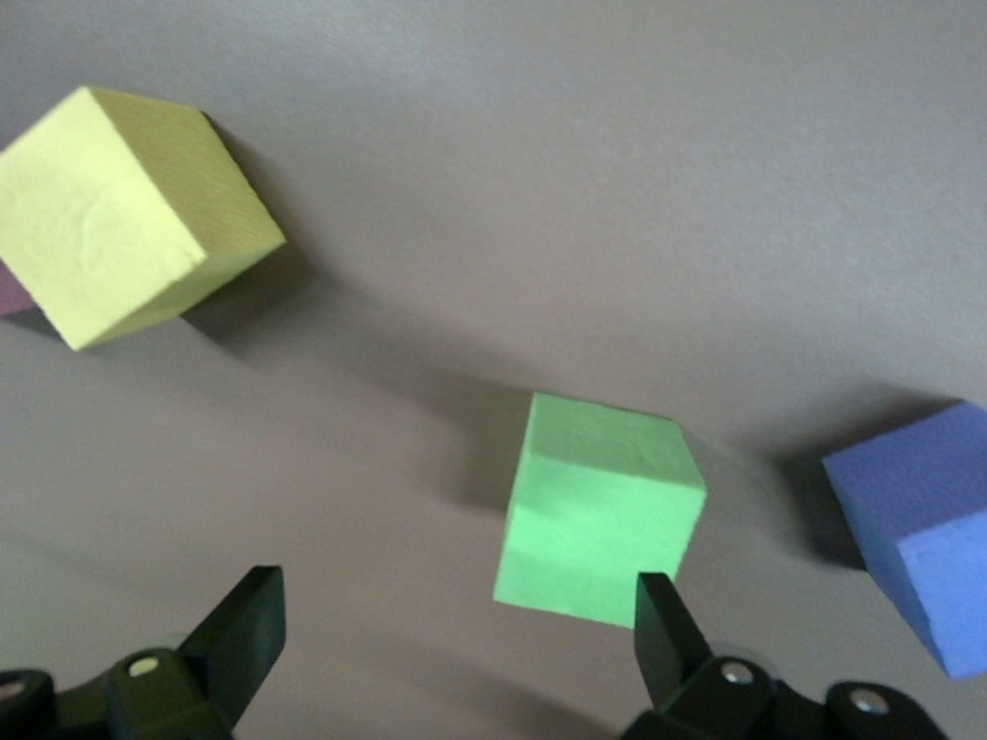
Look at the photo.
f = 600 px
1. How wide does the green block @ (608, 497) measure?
61 millimetres
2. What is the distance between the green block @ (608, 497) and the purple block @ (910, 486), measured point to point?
110 millimetres
